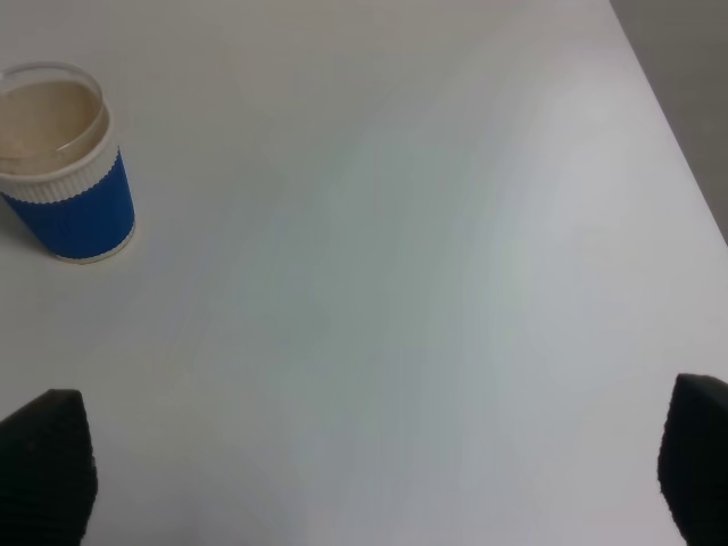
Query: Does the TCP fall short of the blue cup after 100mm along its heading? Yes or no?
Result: yes
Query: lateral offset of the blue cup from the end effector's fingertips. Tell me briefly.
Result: About 155mm to the left.
